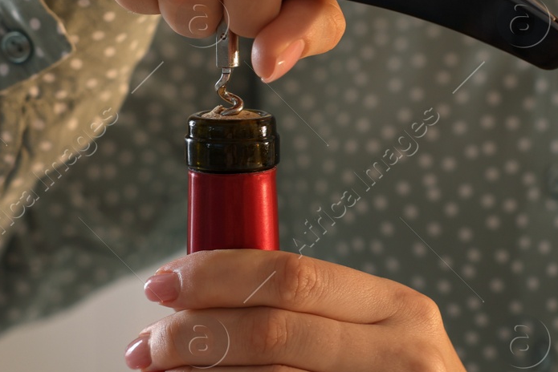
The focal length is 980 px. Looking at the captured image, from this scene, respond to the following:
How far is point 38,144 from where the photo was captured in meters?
0.56

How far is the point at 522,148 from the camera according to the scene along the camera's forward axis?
0.64 m

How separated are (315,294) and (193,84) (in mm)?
367

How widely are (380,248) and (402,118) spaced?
0.30ft

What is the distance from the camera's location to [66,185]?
695 mm

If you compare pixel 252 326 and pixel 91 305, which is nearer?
pixel 252 326

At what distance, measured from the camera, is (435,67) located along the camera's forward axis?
2.18 ft

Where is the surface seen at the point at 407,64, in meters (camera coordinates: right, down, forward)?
(0.09, -0.08, 0.67)

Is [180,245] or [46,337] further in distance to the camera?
[46,337]

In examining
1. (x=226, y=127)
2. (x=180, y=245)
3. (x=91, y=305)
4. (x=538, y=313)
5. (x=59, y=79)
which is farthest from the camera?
(x=91, y=305)

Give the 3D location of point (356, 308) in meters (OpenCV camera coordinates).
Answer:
(0.03, 0.05, 0.38)

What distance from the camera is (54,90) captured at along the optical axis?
0.54 m

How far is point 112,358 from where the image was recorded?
4.95 feet

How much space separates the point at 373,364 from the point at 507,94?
0.32 metres

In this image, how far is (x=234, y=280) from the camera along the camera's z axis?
0.36m

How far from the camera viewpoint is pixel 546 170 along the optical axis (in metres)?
0.63

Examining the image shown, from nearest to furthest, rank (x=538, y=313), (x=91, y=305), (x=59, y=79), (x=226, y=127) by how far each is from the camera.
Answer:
(x=226, y=127)
(x=59, y=79)
(x=538, y=313)
(x=91, y=305)

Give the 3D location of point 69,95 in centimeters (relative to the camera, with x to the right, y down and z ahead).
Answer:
(-11, -5, 54)

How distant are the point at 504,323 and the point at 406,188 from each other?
112mm

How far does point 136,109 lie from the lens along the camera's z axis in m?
0.70

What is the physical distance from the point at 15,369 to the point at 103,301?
0.20 metres

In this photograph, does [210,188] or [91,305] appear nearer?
[210,188]

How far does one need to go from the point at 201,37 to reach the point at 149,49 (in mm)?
354
